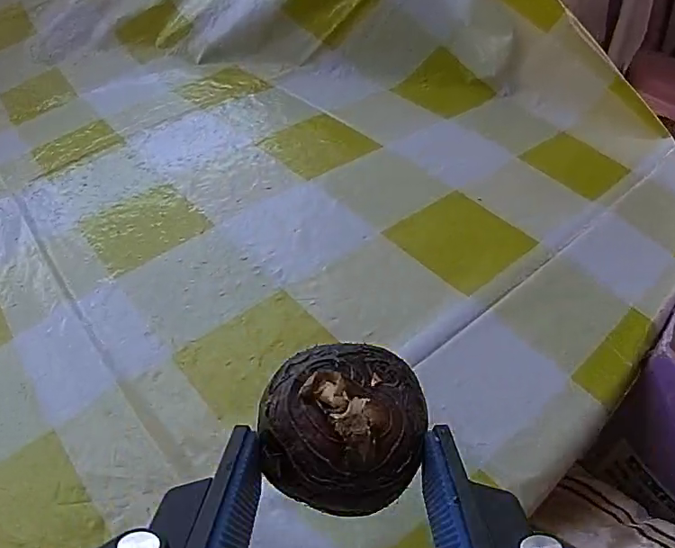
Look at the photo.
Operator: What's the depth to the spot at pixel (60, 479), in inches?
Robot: Maybe 6.7 inches.
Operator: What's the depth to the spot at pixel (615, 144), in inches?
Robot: Maybe 13.0 inches.
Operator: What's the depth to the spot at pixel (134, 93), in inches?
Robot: Maybe 15.0 inches.
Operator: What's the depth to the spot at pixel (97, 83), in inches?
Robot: Maybe 15.6 inches.
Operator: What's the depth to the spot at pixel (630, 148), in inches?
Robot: Maybe 12.9 inches.
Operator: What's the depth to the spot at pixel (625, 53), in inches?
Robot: Maybe 39.9 inches.
